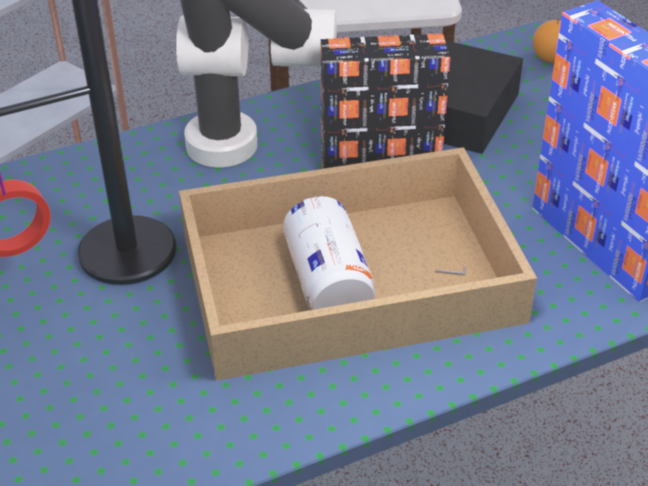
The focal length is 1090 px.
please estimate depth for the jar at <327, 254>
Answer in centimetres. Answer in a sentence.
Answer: I'd estimate 128 cm.
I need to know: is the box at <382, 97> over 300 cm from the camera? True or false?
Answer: false
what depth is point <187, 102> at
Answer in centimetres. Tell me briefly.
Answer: Estimated at 299 cm.
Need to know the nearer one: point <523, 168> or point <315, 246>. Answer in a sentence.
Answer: Point <315, 246> sits closer.
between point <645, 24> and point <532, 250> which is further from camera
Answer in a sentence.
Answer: Point <645, 24> is deeper.
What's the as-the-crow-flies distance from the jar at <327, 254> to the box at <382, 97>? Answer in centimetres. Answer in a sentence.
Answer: They're about 25 cm apart.
